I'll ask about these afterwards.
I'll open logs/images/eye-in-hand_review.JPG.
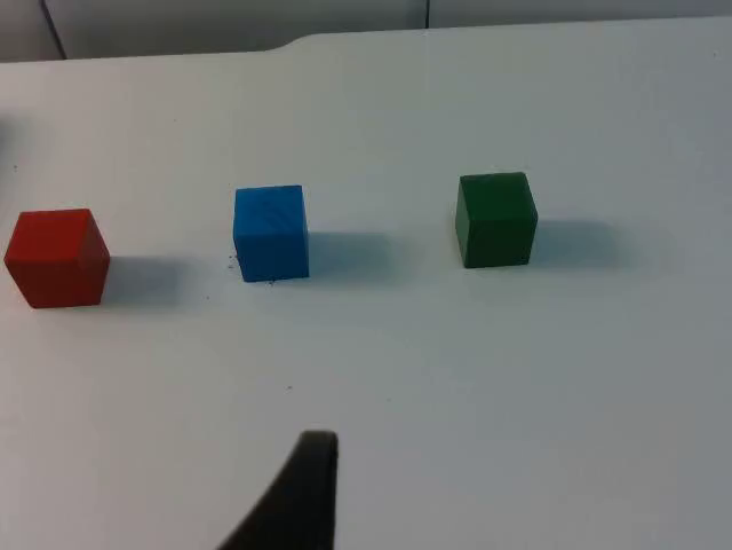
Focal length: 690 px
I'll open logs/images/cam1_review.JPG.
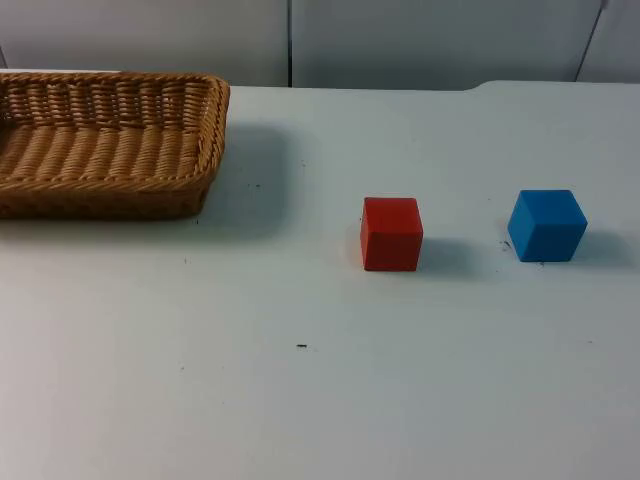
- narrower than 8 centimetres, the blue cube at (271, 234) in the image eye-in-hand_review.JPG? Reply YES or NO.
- YES
